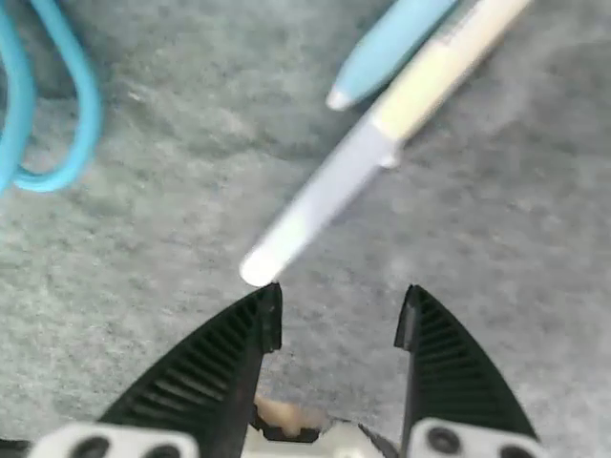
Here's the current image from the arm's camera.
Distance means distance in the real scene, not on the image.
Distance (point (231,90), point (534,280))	128 millimetres
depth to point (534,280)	162 millimetres
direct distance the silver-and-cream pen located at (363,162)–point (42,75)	101 millimetres
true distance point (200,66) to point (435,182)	81 millimetres
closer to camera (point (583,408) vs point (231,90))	Point (231,90)
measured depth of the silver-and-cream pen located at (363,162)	128 millimetres
